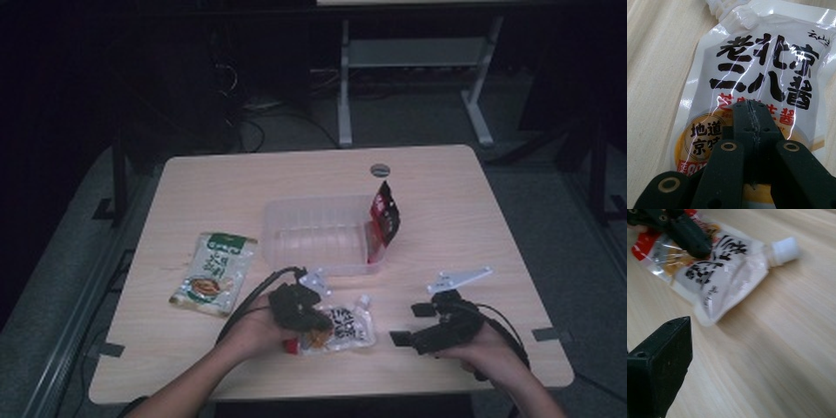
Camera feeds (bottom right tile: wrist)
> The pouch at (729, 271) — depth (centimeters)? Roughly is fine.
16 centimeters.
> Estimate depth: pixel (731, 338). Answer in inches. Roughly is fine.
6 inches.
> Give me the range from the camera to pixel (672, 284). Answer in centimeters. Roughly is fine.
20 centimeters.
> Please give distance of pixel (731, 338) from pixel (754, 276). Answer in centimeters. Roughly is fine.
5 centimeters.
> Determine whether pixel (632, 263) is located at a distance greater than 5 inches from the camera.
Yes.
